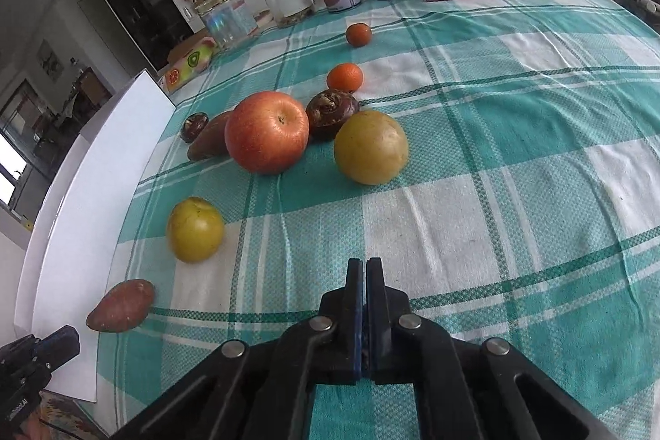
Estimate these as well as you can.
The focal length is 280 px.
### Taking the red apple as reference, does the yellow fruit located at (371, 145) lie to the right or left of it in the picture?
right

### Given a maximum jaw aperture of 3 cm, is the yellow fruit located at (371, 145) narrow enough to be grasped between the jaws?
No.

